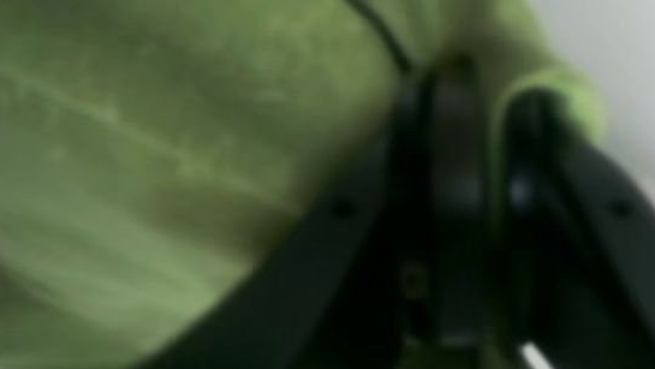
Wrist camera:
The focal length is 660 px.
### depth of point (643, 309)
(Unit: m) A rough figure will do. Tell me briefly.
Depth: 0.06m.

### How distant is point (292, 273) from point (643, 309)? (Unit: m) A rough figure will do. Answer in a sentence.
It's about 0.04m.

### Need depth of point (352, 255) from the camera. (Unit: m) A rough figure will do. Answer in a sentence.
The depth is 0.08m.

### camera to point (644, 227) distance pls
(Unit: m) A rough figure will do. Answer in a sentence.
It's roughly 0.07m from the lens.

